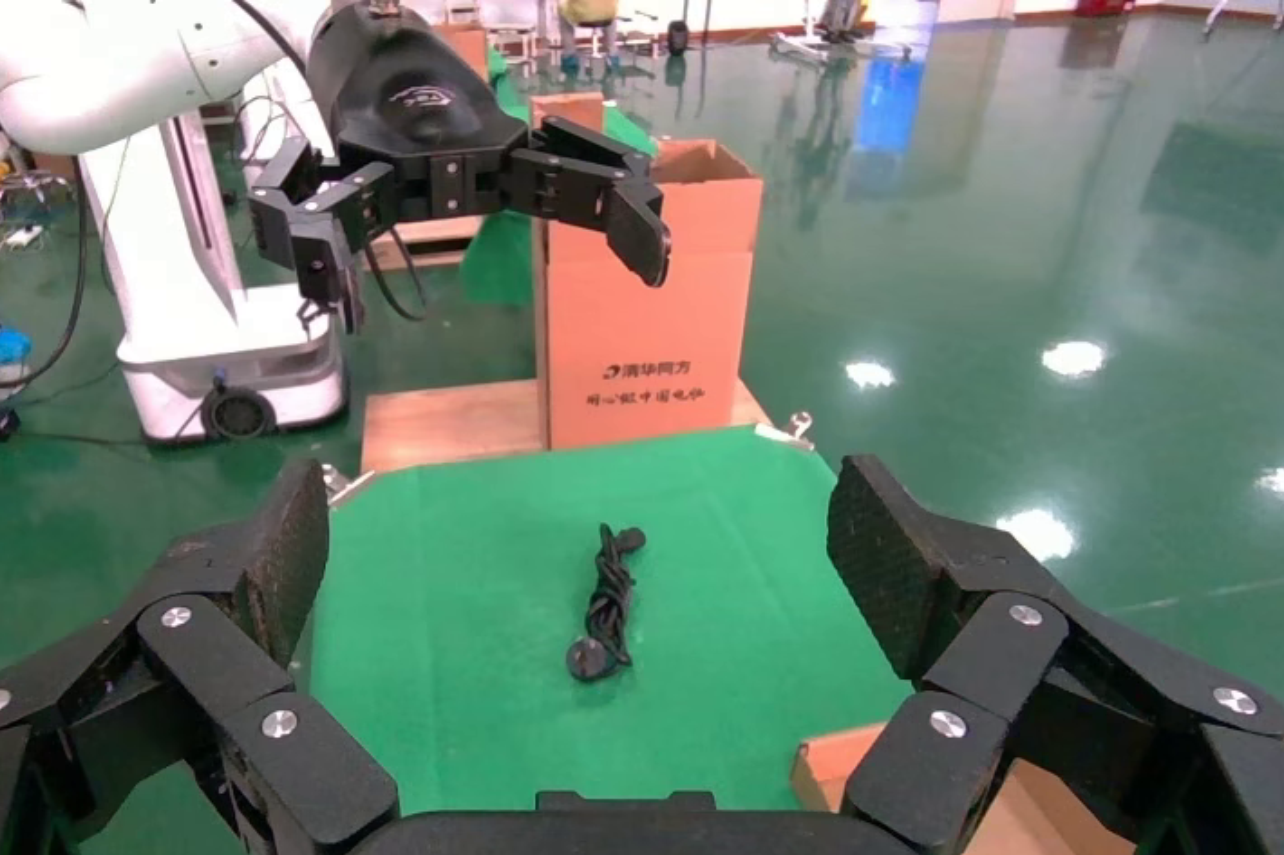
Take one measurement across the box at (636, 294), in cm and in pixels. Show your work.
Actual size ≈ 40.6 cm
Opposite edges: (536, 294), (747, 294)
Size in pixels = 747 - 536 = 211 px
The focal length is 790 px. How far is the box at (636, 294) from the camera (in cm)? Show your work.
Depth = focal length * actual size / size in pixels = 790 * 40.6 / 211 = 152.0 cm
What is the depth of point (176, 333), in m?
2.119
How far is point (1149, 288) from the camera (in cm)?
248.9
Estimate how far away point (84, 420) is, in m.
2.318
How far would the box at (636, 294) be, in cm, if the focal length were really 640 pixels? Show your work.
Depth = focal length * actual size / size in pixels = 640 * 40.6 / 211 = 123.1 cm
